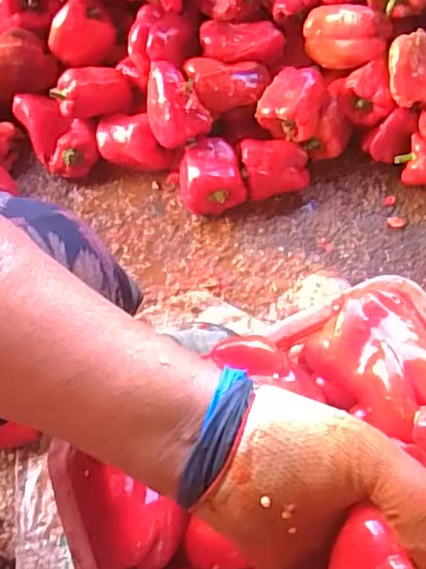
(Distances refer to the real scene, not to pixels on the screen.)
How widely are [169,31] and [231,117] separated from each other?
6.07 inches

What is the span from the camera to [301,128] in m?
0.86

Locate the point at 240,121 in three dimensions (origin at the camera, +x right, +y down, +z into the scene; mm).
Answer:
(44, -250, 919)

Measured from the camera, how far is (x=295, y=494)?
28.7cm

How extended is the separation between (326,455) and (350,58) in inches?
29.74

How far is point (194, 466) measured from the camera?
0.973 ft

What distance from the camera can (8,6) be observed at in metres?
0.90

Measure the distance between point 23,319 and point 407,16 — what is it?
804 millimetres

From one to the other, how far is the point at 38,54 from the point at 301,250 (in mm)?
479

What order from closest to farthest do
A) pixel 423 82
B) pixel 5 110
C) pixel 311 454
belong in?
pixel 311 454 → pixel 423 82 → pixel 5 110

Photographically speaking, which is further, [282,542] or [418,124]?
[418,124]

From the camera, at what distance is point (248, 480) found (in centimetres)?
29.1

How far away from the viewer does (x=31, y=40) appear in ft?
2.95

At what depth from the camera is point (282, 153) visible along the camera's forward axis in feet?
2.88

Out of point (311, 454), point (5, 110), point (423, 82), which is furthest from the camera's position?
point (5, 110)

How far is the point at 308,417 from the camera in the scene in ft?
0.96

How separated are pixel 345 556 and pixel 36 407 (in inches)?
6.30

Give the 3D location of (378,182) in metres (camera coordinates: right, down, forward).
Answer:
(0.257, -0.160, 0.929)

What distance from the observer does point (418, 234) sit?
0.89m

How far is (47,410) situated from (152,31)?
0.71 meters

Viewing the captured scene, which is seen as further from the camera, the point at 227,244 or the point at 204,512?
the point at 227,244

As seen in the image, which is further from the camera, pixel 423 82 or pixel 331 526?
pixel 423 82

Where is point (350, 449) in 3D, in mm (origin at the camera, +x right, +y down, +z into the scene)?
(62, 73, 278)
